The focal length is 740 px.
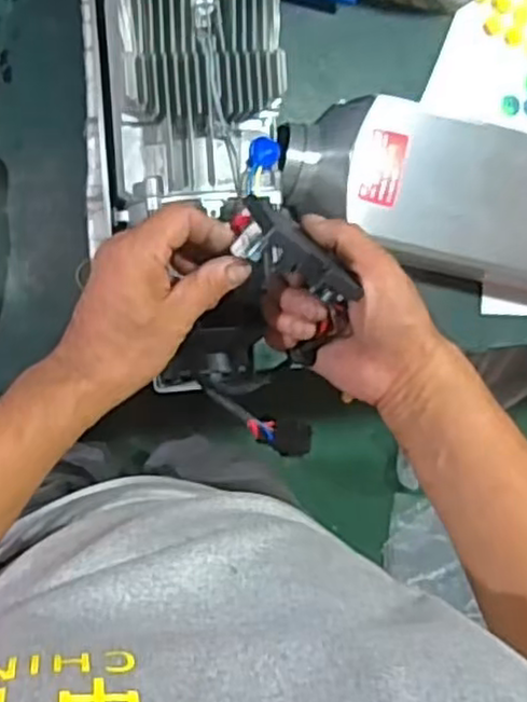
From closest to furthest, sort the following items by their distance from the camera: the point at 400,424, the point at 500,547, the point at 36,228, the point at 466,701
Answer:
1. the point at 466,701
2. the point at 500,547
3. the point at 400,424
4. the point at 36,228

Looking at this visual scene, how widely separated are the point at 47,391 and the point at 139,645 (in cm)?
18.0

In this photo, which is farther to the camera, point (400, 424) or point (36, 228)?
point (36, 228)

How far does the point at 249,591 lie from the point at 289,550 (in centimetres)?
4.3

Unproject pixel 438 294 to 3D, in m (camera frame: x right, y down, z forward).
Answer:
(0.175, -0.059, 0.811)

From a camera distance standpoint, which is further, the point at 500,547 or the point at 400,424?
the point at 400,424

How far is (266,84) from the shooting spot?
542 millimetres

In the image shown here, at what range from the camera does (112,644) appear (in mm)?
268

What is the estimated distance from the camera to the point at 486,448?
0.469 metres

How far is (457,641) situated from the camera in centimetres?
30.4

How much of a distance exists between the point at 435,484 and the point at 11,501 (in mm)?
257

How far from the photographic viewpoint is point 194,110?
52.8cm

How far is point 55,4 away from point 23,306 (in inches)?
11.13

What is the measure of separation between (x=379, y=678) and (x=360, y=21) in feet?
2.179

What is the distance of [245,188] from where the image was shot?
549mm

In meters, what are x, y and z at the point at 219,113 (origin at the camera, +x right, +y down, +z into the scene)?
(-0.034, -0.170, 0.532)

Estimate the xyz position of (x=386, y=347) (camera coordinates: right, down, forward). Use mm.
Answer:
(76, -2, 499)

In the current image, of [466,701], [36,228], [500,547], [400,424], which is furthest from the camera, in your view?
[36,228]

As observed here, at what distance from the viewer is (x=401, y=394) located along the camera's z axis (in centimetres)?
50.1

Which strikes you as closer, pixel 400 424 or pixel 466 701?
pixel 466 701

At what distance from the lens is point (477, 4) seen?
789 millimetres

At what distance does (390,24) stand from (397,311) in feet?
1.366

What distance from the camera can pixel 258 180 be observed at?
54.8 cm
